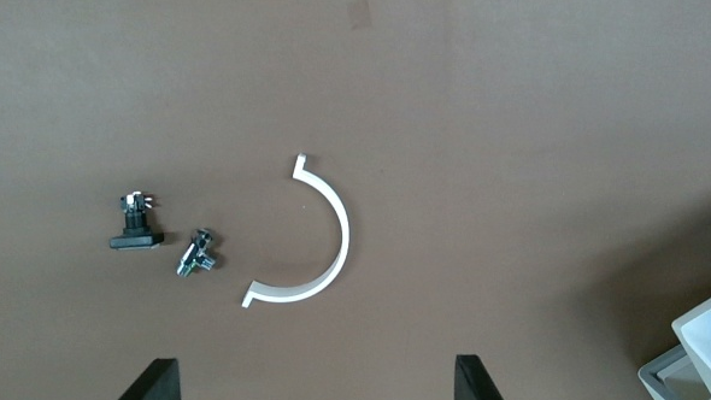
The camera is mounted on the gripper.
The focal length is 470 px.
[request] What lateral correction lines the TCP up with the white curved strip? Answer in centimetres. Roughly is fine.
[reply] 10 cm left to line up with the white curved strip.
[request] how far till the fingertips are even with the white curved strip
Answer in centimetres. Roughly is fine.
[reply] Estimated 39 cm.
